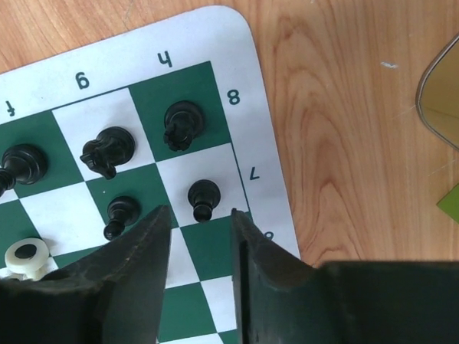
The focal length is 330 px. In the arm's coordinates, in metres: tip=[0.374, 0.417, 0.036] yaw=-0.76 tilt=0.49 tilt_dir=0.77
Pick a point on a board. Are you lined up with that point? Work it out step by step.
Board: at (110, 84)
Where the gripper would land: (199, 214)
Offset right in the picture ≈ -0.037 m
Offset up in the picture ≈ 0.055 m
Picture right, in the arm's axes = (cos(yaw), sin(yaw)) = (cos(-0.76), sin(-0.76)) = (0.725, -0.689)
Picture up, in the arm's axes = (-sin(yaw), cos(yaw)) = (0.689, 0.725)
Move = offset right × picture right + offset up × picture up = -0.037 × (0.725, -0.689) + 0.055 × (0.689, 0.725) = (0.011, 0.065) m
Target = tip + move = (0.374, 0.417) + (0.011, 0.065) = (0.385, 0.482) m
Length of the move = √(0.011² + 0.065²) = 0.066 m
Lined up (within 0.02 m)? 0.066 ≥ 0.02, so no
